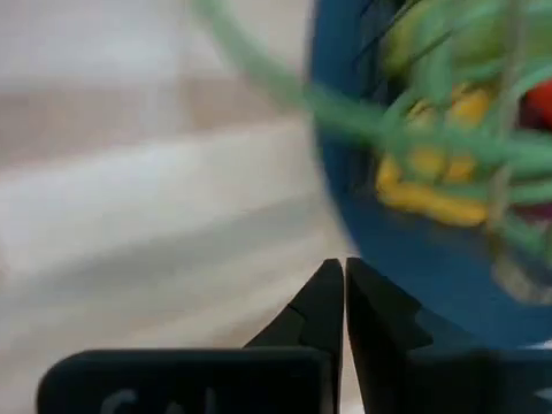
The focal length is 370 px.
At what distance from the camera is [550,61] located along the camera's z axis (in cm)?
18.0

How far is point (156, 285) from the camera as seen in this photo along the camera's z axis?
188 mm

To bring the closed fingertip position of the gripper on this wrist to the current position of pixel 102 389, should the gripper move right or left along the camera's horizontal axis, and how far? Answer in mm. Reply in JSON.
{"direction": "left", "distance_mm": 37}

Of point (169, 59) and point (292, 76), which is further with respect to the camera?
point (292, 76)

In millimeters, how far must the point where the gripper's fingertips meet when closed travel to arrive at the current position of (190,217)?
106

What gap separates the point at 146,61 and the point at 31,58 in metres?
0.046

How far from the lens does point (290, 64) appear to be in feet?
0.680

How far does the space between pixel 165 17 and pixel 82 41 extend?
3.9 centimetres

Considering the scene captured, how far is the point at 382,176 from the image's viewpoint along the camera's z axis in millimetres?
204

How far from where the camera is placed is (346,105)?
21.6cm

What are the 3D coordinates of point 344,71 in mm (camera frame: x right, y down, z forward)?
(41, -79, 217)

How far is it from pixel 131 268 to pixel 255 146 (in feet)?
0.285

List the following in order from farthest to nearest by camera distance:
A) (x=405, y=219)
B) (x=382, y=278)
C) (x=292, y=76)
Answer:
1. (x=405, y=219)
2. (x=292, y=76)
3. (x=382, y=278)

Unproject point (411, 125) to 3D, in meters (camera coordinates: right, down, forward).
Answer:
(0.068, -0.040, 0.181)

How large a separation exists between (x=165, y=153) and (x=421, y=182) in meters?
0.133

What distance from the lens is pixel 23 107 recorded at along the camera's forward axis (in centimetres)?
16.8

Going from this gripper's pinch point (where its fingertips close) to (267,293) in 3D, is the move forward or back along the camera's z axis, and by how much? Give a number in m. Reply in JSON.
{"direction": "forward", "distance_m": 0.099}

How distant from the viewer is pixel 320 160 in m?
0.214

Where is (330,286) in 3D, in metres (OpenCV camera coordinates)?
(0.013, 0.018, 0.084)

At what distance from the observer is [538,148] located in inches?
6.41

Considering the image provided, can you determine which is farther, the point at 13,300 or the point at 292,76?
the point at 292,76

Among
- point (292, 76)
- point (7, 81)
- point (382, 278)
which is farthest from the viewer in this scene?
point (292, 76)

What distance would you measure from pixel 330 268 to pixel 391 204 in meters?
0.132

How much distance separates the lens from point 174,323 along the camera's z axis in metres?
0.191

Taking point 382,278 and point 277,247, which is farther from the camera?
point 277,247

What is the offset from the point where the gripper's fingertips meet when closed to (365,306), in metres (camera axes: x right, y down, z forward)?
(-0.001, 0.001, -0.030)

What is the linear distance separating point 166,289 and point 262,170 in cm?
7.8
